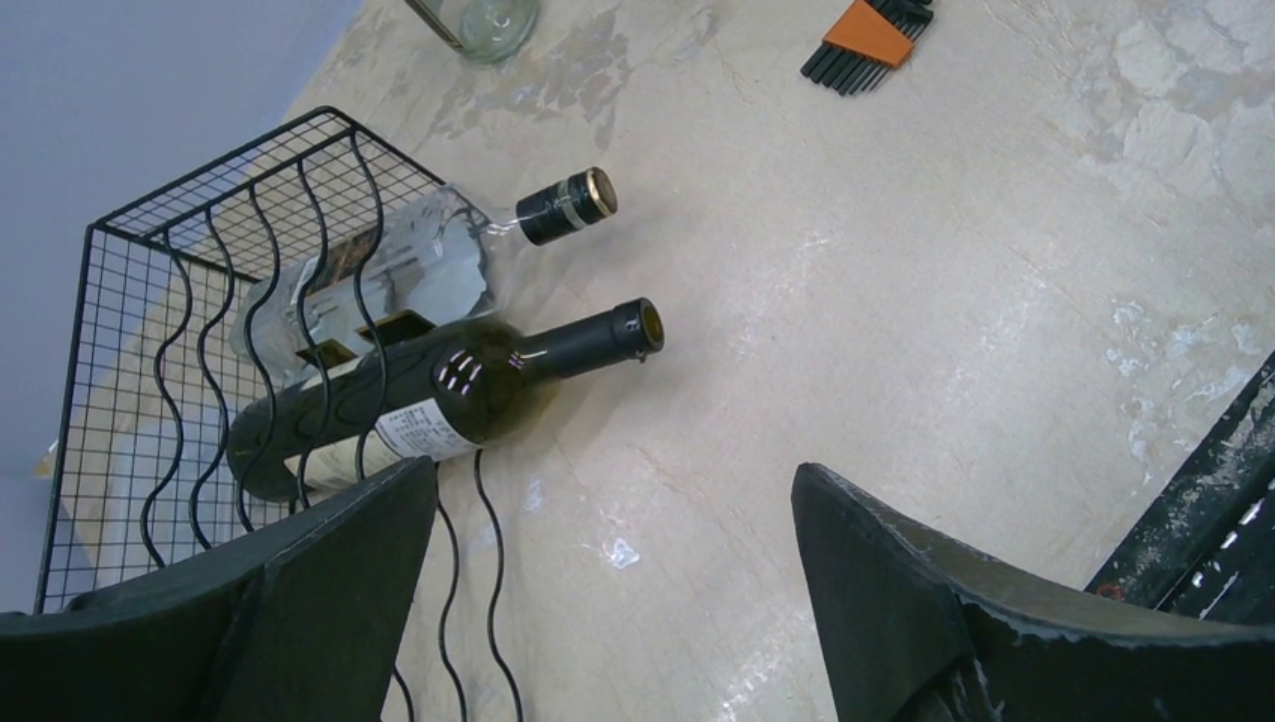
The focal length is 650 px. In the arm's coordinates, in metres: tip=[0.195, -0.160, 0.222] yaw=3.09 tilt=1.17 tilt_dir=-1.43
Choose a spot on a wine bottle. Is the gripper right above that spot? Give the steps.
Wine bottle: at (471, 372)
Spot straight below the gripper: (800, 518)
Error right in the picture ≈ -0.156 m
Error up in the picture ≈ 0.077 m
Picture right, in the arm's axes = (cos(yaw), sin(yaw)) = (cos(3.09), sin(3.09)) = (-0.999, 0.052)
Picture up, in the arm's axes = (-sin(yaw), cos(yaw)) = (-0.052, -0.999)
Move = error right * picture right + error up * picture up = -0.156 * (-0.999, 0.052) + 0.077 * (-0.052, -0.999) = (0.152, -0.085) m
Goal = tip + move = (0.195, -0.160) + (0.152, -0.085) = (0.347, -0.245) m
Distance to move = sqrt(0.152^2 + (-0.085)^2) = 0.174 m
Lined up (within 0.02 m)? 0.174 >= 0.02, so no
